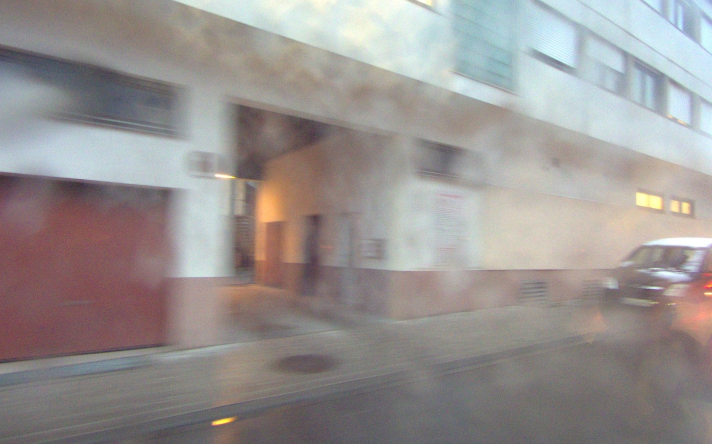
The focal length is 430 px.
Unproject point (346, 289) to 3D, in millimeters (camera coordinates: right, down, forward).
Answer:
(-226, 1525, 9908)

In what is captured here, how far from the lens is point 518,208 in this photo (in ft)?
33.6

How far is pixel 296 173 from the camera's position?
39.0 feet

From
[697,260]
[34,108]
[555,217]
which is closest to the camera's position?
[34,108]

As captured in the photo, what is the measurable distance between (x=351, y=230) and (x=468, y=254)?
8.84ft

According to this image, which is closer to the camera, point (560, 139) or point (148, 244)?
point (148, 244)

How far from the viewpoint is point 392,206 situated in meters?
8.33

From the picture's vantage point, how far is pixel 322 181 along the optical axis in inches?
417

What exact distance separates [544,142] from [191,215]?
8.96 m

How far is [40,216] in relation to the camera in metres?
5.18

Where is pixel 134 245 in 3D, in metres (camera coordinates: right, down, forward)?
(-3.01, 0.31, 5.76)

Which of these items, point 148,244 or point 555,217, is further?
point 555,217

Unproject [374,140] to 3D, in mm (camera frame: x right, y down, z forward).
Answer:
(392, -1633, 8929)

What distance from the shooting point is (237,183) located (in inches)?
991

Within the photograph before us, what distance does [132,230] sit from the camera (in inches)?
226

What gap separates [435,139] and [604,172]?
7.02 metres

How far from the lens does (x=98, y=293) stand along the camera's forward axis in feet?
18.0

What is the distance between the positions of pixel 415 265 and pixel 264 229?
21.6ft

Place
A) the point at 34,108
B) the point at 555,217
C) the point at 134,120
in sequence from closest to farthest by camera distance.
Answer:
the point at 34,108 → the point at 134,120 → the point at 555,217

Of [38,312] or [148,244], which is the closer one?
[38,312]

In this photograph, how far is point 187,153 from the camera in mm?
5927

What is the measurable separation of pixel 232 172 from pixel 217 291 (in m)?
7.82

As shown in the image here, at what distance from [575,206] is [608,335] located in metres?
4.50
